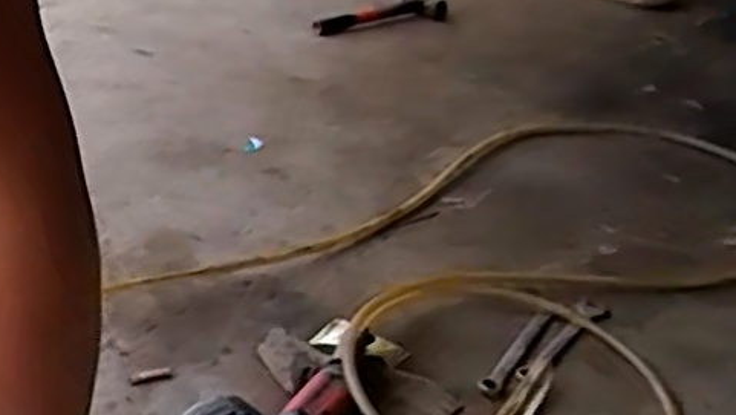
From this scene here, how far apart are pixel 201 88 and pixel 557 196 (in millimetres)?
565

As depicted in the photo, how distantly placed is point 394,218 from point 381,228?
29 millimetres

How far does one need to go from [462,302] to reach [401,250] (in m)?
0.143

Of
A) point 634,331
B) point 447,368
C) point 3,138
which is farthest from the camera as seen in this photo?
point 634,331

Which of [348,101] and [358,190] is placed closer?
[358,190]

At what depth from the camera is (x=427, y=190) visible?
4.363 ft

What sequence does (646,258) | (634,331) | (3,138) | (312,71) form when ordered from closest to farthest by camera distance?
(3,138) → (634,331) → (646,258) → (312,71)

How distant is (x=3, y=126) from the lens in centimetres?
28.4

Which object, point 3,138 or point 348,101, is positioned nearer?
point 3,138

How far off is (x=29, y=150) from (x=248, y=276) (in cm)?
80.3

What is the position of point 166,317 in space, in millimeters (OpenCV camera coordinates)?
(-220, 120, 979)

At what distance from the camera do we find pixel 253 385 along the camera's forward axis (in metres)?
0.918

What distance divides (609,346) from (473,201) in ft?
1.096

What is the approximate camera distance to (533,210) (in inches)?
52.78

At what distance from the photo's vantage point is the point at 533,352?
1017 millimetres

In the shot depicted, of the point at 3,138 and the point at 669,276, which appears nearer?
the point at 3,138

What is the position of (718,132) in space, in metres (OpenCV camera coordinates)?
(0.616, -0.130, 1.710)

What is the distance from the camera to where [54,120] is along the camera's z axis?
31.3 cm

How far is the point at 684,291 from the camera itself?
47.48 inches

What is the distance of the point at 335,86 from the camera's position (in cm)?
163.8

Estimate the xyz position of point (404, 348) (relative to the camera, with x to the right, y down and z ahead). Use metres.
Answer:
(0.040, 0.160, 1.040)

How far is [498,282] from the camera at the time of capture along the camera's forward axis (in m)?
1.120

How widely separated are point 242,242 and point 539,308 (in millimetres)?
367
